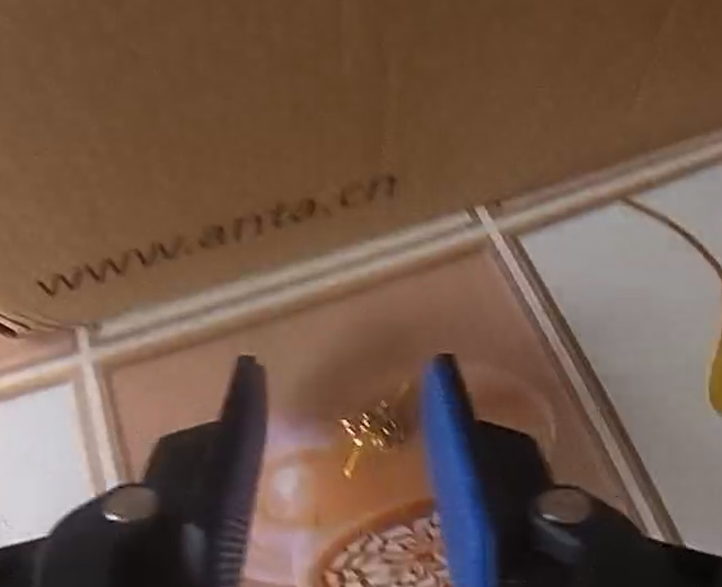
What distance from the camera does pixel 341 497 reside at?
0.125 m

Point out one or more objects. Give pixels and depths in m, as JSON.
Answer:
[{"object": "tiled tabletop", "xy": [665, 270], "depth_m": 0.150}, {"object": "torn cardboard box", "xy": [336, 7], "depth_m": 0.092}, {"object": "small gold ornament", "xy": [374, 429], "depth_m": 0.132}]

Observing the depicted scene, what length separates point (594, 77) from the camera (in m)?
0.129

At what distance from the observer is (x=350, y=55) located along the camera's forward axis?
101 mm

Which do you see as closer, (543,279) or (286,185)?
(286,185)

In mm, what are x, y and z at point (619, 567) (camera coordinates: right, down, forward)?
(30, 32, 70)

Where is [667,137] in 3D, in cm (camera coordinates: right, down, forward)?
(8.3, -4.0, 16.5)

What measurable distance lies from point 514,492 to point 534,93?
79 millimetres

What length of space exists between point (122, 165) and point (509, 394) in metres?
0.087

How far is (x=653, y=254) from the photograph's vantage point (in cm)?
15.3

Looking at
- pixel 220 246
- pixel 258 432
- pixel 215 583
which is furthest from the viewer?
pixel 220 246

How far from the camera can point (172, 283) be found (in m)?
0.138

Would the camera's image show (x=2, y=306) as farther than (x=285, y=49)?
Yes

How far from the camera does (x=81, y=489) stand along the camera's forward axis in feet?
0.406

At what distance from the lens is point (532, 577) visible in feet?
0.247

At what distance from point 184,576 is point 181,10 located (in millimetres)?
73

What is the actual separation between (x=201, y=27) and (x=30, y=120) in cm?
2.9

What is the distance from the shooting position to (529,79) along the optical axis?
0.122 metres
